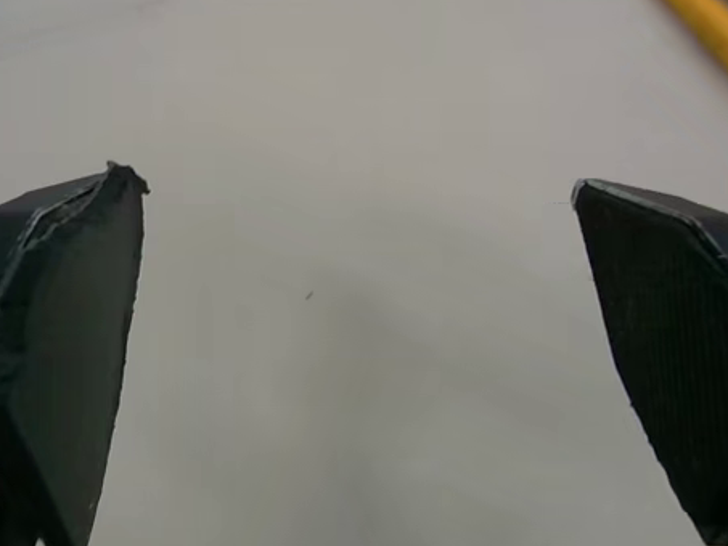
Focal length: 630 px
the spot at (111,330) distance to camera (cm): 8
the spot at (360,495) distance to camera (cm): 14
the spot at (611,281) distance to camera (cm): 9
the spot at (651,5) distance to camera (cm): 26
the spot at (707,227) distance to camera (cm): 7
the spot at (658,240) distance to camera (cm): 8
